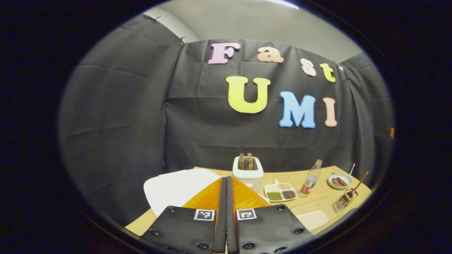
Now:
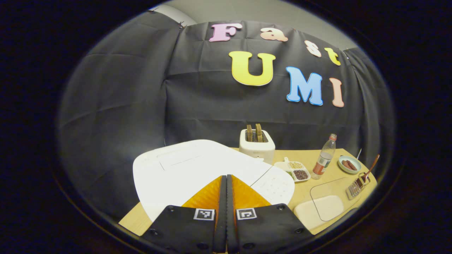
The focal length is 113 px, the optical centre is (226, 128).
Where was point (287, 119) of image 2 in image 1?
[279, 143]
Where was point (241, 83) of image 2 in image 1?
[237, 110]
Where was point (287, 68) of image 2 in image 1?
[281, 93]
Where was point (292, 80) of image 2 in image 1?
[285, 106]
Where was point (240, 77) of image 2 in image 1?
[236, 104]
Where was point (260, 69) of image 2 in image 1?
[255, 95]
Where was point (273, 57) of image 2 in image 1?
[268, 82]
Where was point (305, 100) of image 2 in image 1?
[297, 124]
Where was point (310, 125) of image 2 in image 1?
[303, 147]
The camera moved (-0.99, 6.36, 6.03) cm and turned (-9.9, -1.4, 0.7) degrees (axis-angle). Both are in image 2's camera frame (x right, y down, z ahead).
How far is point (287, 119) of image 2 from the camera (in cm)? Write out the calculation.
In image 1: (279, 143)
Lens distortion: too large to triangulate
Estimated depth: about 73.6 cm
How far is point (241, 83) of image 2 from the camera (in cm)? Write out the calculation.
In image 1: (237, 110)
Lens distortion: too large to triangulate
Estimated depth: about 71.8 cm
